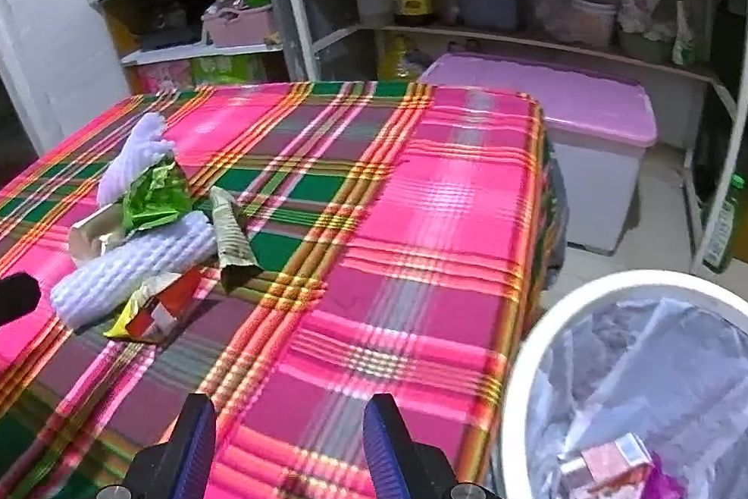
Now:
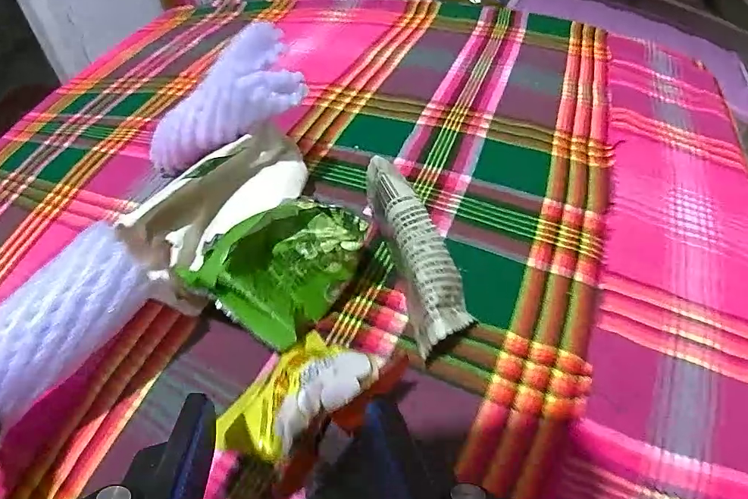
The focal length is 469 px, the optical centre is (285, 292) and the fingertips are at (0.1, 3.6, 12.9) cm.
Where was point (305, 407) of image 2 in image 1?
[146, 293]
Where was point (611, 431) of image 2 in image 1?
[334, 317]
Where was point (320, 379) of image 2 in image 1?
[154, 284]
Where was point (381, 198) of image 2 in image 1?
[212, 208]
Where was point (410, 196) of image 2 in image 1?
[226, 203]
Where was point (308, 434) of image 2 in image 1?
[145, 306]
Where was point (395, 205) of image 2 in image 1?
[216, 209]
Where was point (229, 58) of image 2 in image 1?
[133, 135]
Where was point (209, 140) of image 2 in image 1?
[125, 184]
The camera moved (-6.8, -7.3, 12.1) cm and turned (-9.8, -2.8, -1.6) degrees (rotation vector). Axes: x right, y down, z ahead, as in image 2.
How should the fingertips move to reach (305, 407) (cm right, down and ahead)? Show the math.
In image 1: (146, 293)
Lens distortion: small
Corrected for the turn = (146, 293) rotated by (9.8, 2.8, 1.6) degrees = (170, 209)
Parallax in y = 209 - 407 = -198 px
Pixels from centre = 209 - 292 = -83 px
Depth = (focal length * move down - pixels from centre * move ahead) / parallax = (469 * (-7.3) - (-83) * 12.1) / (-198) = (-3423.7 - (-1004.3)) / (-198) = -2419.4 / (-198) = 12.2 cm
Right of the camera = (x - centre x) * depth / focal length = (305 - 285) * 12.2 / 469 = 0.5 cm
Down from the camera = (y - centre y) * depth / focal length = (407 - 292) * 12.2 / 469 = 3.0 cm
From the fingertips = (right, down, depth) - fingertips = (0.5, 3.0, 12.2) - (0.1, 3.6, 12.9) = (0.4, -0.6, -0.7) cm
Between the fingers? yes
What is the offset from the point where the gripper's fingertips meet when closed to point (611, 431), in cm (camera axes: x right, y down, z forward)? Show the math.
In image 1: (334, 317)
Lens distortion: too large to triangulate
Estimated depth ≈ 12.1 cm
Right of the camera ≈ 10.7 cm
Down from the camera ≈ 4.6 cm
From the fingertips = (right, down, depth) - fingertips = (10.7, 4.6, 12.1) - (0.1, 3.6, 12.9) = (10.6, 1.0, -0.8) cm
Between the fingers? no
